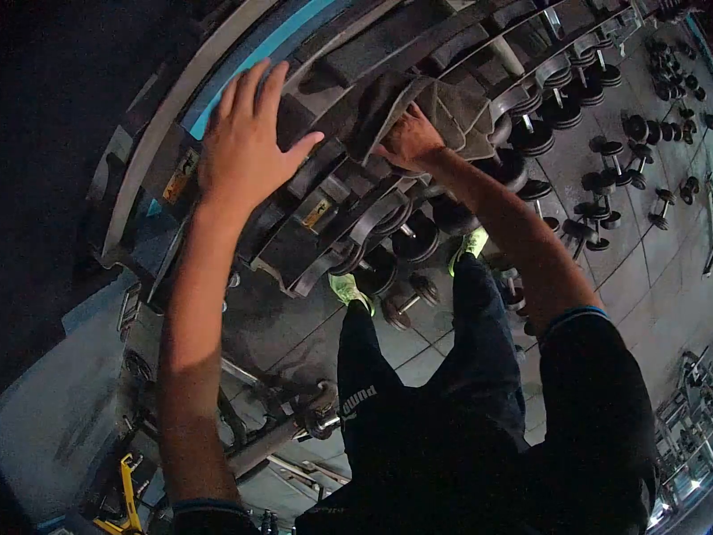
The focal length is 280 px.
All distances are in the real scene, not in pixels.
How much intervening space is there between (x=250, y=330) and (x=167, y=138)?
1365 mm

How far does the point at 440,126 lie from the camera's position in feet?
1.53

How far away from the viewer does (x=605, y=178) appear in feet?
3.03

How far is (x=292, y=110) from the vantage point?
23.5 cm

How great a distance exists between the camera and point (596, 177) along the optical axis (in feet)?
3.12

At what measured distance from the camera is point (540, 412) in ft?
1.23

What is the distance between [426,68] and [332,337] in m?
1.28

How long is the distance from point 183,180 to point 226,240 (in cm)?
14.7

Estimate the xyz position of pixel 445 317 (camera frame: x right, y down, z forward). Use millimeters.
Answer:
(453, 254, 1350)

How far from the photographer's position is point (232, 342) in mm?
1526

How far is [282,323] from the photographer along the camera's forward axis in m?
1.44

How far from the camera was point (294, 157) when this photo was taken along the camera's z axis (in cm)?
27.8

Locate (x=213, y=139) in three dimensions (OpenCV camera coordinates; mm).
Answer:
(-141, -125, 221)

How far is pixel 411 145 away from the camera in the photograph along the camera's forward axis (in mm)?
438

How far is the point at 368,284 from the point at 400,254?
16.7 centimetres

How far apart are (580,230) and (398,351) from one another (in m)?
1.16

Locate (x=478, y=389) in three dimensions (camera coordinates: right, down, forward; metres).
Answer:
(0.239, 0.244, 0.470)
